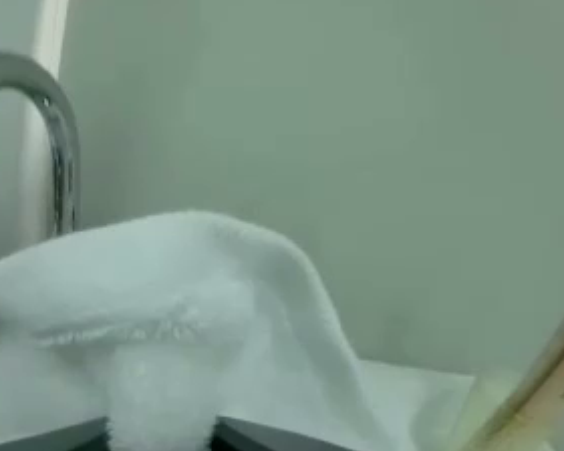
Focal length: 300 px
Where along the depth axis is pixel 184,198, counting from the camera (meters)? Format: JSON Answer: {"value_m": 0.415}
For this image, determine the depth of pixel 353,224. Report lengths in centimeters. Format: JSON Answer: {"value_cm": 41.5}
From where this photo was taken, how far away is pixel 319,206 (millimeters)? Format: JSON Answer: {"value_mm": 414}
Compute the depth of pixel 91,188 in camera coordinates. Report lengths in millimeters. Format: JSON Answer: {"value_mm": 416}
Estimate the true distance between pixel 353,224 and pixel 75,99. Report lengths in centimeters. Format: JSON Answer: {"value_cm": 45.9}
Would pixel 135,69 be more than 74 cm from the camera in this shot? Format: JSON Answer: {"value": false}
